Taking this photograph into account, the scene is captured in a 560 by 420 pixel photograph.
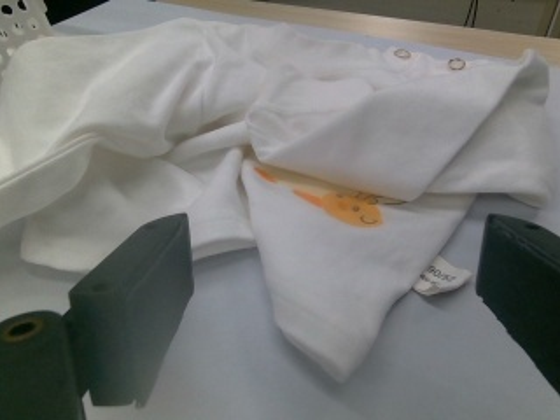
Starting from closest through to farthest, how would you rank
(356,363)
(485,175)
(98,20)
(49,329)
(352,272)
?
(49,329) → (356,363) → (352,272) → (485,175) → (98,20)

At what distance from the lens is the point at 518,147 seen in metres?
0.189

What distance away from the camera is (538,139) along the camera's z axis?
193 mm

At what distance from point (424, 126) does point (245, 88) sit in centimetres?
10.8

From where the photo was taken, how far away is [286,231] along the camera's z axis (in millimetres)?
183

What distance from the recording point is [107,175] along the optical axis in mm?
218

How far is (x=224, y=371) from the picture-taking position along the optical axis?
5.89 inches

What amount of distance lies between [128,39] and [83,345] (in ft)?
0.748

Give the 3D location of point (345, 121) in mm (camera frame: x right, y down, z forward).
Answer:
(34, -46, 195)

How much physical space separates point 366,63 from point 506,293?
0.734 feet

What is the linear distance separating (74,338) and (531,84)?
24.2cm

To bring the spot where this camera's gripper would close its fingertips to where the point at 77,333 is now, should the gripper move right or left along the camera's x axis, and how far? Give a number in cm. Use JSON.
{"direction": "left", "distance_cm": 4.9}

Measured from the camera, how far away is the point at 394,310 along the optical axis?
0.517ft

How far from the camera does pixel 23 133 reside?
199 millimetres

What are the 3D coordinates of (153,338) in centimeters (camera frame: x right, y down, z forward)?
(-2.5, 2.5, 7.5)

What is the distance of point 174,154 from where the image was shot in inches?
9.15

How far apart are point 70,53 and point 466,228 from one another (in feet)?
0.778

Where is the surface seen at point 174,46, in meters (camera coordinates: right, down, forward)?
(-0.066, -0.102, 0.240)

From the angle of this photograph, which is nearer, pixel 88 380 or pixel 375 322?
pixel 88 380

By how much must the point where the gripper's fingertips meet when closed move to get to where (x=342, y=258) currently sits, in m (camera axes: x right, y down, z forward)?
(0.013, 0.016, 0.060)

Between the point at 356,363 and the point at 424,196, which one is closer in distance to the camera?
the point at 356,363

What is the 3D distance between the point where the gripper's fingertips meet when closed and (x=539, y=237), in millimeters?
53

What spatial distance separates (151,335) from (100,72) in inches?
7.69

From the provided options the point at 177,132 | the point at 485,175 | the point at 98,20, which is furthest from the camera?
the point at 98,20

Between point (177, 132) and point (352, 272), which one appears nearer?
point (352, 272)

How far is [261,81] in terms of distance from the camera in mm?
235

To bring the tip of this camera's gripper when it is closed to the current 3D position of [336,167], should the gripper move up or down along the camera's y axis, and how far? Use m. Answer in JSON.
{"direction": "up", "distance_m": 0.029}
